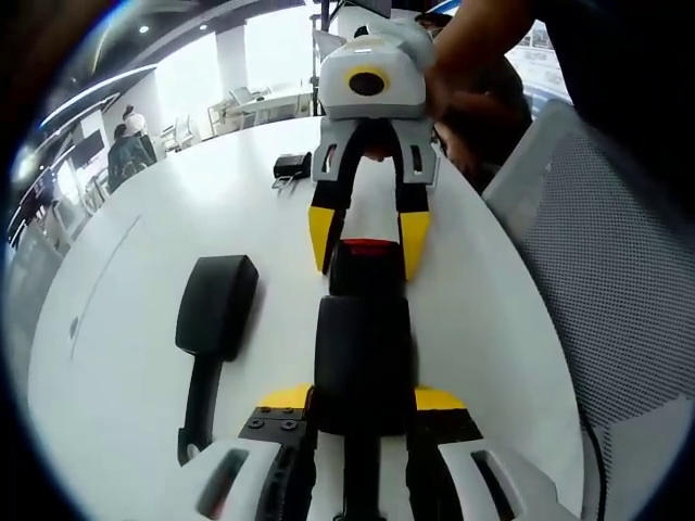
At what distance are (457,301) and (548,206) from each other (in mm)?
162

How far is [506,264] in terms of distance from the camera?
183mm

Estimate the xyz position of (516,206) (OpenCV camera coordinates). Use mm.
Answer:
(189, -85, 220)

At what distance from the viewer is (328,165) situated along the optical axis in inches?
6.54

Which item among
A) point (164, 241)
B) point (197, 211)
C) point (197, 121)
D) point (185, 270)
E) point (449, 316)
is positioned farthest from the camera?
point (197, 121)

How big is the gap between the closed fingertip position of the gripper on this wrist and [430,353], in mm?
47

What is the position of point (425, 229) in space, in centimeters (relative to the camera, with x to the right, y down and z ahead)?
(4.6, -3.3, 15.2)

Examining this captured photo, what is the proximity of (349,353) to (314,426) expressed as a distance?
0.038 meters

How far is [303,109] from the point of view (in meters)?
2.332

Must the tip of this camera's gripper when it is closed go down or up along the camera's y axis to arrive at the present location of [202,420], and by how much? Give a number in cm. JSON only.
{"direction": "down", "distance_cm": 3.0}

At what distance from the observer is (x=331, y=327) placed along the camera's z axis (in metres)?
0.110

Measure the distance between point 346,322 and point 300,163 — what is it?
0.234 meters

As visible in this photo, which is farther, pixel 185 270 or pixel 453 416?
pixel 185 270

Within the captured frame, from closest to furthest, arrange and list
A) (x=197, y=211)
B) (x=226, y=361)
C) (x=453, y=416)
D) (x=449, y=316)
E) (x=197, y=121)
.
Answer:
(x=453, y=416) → (x=226, y=361) → (x=449, y=316) → (x=197, y=211) → (x=197, y=121)

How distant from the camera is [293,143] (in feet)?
1.254

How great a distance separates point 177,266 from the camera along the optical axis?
0.183 meters

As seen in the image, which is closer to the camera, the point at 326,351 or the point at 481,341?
the point at 326,351

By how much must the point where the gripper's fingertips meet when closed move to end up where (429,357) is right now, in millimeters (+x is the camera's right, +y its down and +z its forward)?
(41, -8, 18)

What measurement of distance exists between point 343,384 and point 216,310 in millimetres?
90

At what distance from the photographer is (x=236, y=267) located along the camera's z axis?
0.139 metres

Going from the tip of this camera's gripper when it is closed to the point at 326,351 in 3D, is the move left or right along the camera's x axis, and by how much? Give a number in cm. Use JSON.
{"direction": "left", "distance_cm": 1.9}

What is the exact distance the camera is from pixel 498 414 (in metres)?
0.106

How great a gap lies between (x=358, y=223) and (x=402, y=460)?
7.64 inches

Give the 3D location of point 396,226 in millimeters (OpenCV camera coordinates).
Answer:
(36, -48, 211)

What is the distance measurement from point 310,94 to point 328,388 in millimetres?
1907

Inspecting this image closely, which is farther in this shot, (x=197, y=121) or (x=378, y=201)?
(x=197, y=121)

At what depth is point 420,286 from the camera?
168 mm
